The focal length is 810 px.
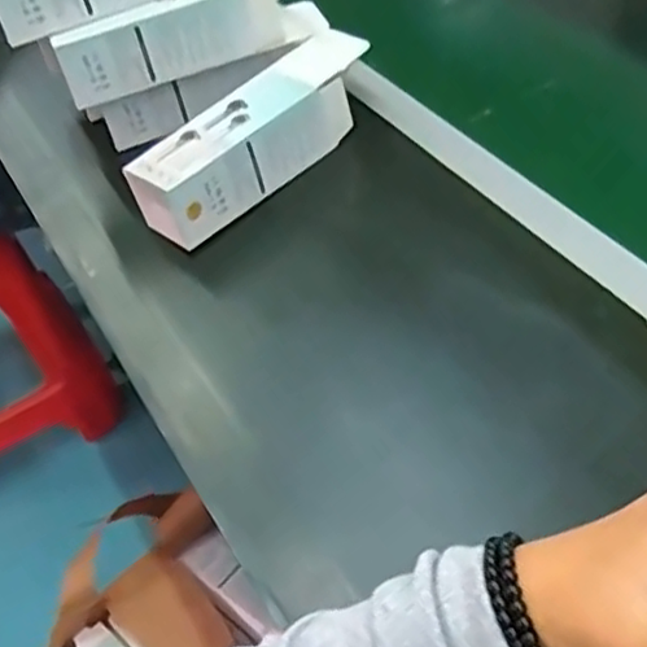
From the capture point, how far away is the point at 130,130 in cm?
74.4

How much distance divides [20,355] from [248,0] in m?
1.13

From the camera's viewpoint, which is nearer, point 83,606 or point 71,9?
point 71,9

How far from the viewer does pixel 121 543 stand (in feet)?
4.63

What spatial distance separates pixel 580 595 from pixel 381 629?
0.07 metres

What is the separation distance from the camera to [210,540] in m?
1.15

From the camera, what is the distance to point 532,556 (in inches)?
11.87

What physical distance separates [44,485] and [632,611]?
1.34 m

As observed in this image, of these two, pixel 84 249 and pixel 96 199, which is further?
pixel 96 199

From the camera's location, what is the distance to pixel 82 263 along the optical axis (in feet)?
2.21

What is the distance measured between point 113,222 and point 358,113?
0.892 feet

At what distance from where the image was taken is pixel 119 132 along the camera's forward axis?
0.74 metres

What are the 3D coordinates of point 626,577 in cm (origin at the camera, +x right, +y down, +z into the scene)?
(10.0, 8.3, 26.6)

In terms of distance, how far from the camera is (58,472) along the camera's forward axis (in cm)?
143.4

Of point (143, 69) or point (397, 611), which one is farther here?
point (143, 69)

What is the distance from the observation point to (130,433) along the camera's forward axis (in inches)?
57.05

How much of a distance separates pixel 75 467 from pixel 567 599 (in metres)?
1.29

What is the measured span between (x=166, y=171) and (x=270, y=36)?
18.5 cm

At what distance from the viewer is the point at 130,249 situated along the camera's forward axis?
0.83 m

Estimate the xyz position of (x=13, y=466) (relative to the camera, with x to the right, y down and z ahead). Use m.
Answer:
(-0.535, 0.247, 1.400)

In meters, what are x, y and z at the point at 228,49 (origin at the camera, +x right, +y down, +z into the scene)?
(-0.082, -0.238, 0.715)

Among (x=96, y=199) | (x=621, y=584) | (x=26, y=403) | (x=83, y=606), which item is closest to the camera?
(x=621, y=584)

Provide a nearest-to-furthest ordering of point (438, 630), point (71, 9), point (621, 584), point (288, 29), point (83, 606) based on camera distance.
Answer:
point (621, 584) → point (438, 630) → point (71, 9) → point (288, 29) → point (83, 606)
